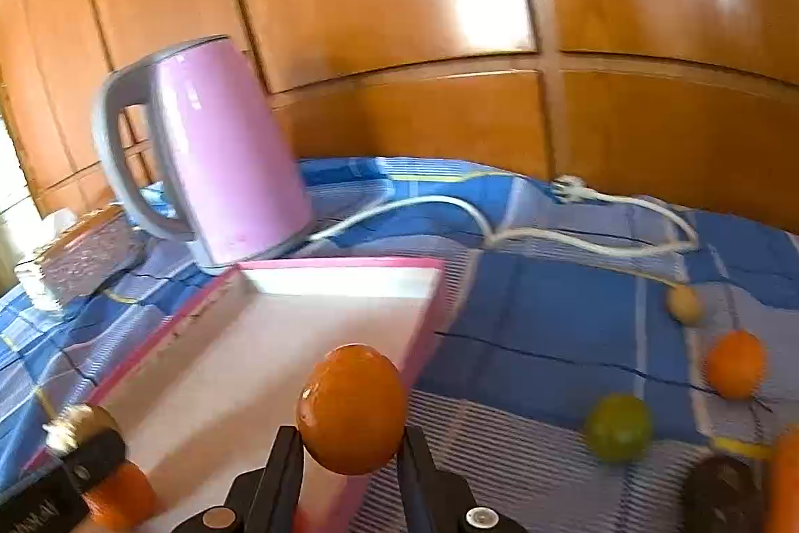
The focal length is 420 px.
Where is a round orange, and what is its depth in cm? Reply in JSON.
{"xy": [352, 404], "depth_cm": 11.0}
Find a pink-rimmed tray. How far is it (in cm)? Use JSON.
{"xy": [200, 402], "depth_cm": 25.8}
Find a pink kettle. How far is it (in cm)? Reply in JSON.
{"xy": [230, 176], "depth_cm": 37.2}
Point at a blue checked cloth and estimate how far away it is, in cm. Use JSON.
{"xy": [549, 327], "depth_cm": 24.8}
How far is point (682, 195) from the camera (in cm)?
33.8
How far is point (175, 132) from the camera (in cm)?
34.1
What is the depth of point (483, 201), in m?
0.42
